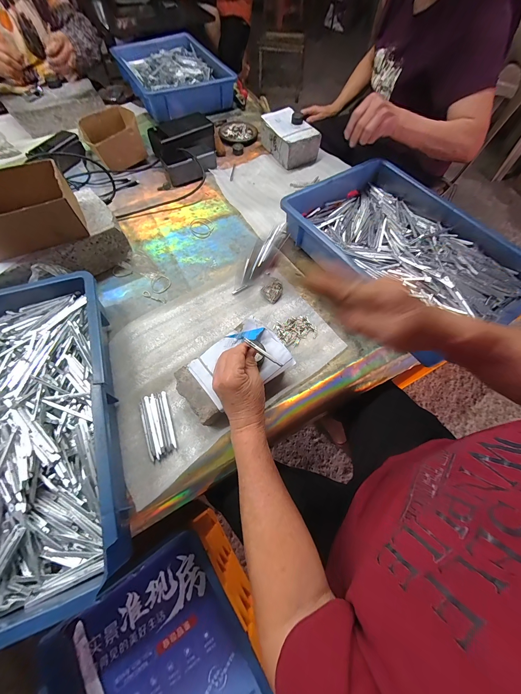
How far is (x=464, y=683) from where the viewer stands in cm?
12.5

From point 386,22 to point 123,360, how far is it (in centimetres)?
109.4

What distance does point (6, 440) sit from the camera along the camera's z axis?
0.318 meters

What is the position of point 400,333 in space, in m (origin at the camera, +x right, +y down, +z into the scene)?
(0.120, -0.012, 0.219)

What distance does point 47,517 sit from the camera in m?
0.308

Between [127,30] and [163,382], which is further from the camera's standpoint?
[127,30]

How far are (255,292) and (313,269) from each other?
0.135 meters

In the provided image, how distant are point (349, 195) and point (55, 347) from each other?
25.83 inches

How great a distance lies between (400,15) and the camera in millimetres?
607

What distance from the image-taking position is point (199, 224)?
1.895 ft

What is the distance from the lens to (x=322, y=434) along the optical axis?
888mm

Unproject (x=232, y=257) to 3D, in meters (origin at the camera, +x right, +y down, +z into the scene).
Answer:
(-0.059, -0.190, 0.541)

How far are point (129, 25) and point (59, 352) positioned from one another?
202.2cm

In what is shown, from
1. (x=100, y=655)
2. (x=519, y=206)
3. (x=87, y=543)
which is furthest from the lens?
(x=519, y=206)

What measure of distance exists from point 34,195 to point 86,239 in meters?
0.100

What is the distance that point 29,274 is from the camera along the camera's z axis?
419 mm

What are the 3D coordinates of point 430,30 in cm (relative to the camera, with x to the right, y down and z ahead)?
(35.0, -65.1, 52.4)

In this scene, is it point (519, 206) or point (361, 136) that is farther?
point (519, 206)

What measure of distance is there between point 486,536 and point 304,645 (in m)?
0.151

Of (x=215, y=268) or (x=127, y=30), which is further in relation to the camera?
(x=127, y=30)

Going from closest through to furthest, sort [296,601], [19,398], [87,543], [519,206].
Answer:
[296,601]
[87,543]
[19,398]
[519,206]

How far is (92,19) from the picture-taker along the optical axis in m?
1.413

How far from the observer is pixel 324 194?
21.80 inches
